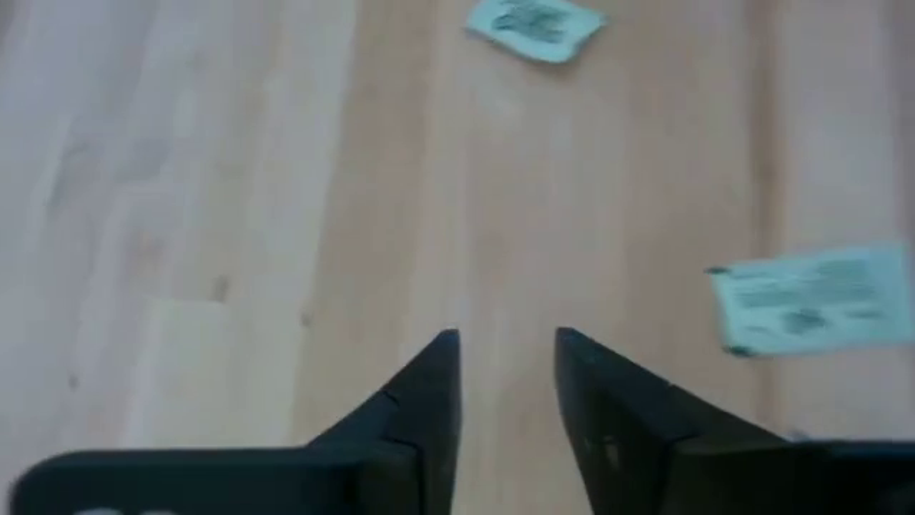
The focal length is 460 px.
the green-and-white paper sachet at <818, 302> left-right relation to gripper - Right.
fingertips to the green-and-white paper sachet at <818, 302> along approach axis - 0.056 meters.
